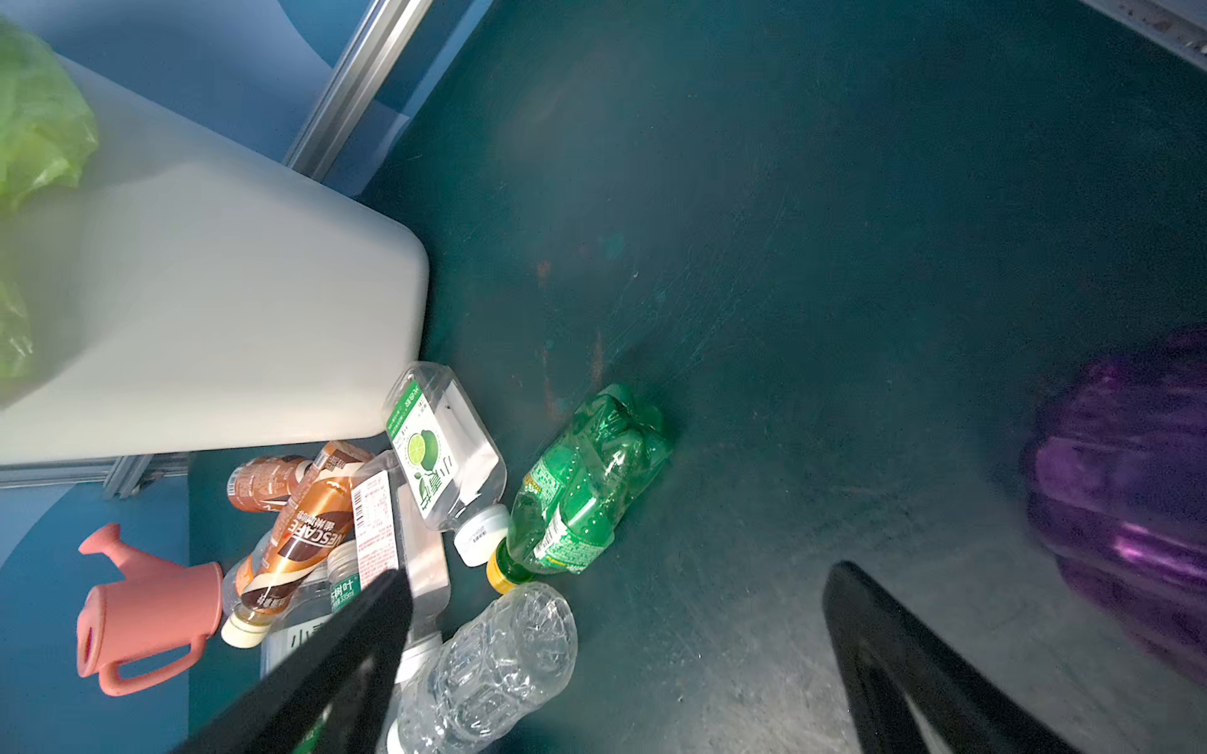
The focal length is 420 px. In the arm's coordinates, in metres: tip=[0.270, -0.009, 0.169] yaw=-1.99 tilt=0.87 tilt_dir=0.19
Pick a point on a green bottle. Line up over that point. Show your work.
Green bottle: pixel (597, 467)
Where the gripper would land: (769, 503)
Gap right in the picture ≈ -0.076 m
Gap up in the picture ≈ 0.019 m
Picture right, in the arm's axes = (cos(yaw), sin(yaw)) = (cos(-1.99), sin(-1.99)) = (-0.407, -0.913)
Picture up, in the arm's axes = (-sin(yaw), cos(yaw)) = (0.913, -0.407)
Move = gap right × picture right + gap up × picture up = -0.076 × (-0.407, -0.913) + 0.019 × (0.913, -0.407) = (0.048, 0.062) m
New position = tip + move = (0.270, -0.009) + (0.048, 0.062) = (0.318, 0.053) m
Distance to move = √(0.048² + 0.062²) = 0.078 m
Lined up before the move (within 0.02 m)? 0.078 ≥ 0.02, so no
